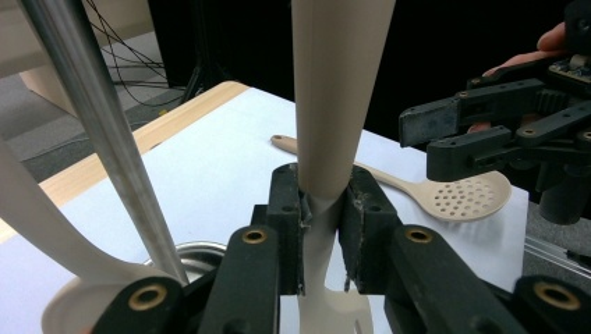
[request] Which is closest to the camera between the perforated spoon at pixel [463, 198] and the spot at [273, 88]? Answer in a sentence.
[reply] That's the perforated spoon at pixel [463, 198].
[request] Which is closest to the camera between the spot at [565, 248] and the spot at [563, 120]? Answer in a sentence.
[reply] That's the spot at [563, 120].
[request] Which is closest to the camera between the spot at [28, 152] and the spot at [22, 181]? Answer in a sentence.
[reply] That's the spot at [22, 181].
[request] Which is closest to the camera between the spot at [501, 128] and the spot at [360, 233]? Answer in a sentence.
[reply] That's the spot at [360, 233].
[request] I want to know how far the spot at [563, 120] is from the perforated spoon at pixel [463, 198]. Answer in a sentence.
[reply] The distance is about 9.9 in.
